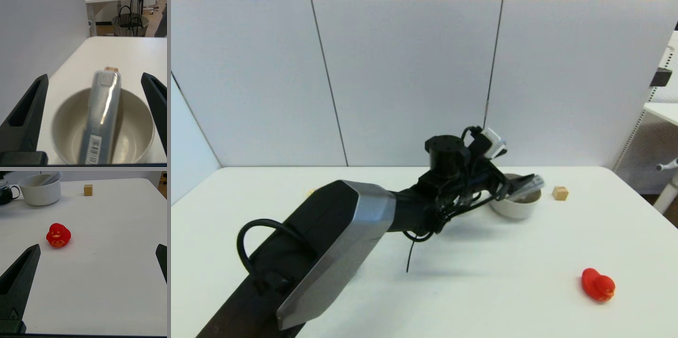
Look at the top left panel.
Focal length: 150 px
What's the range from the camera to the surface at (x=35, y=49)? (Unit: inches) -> approximately 11.4 in
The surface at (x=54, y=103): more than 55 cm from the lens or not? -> no
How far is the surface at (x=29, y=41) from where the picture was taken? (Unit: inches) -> approximately 10.7 in
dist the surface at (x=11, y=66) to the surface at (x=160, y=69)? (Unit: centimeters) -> approximately 29.1 cm
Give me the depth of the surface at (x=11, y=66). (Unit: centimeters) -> approximately 25.0 cm
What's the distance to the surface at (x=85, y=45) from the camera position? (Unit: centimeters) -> approximately 45.3 cm
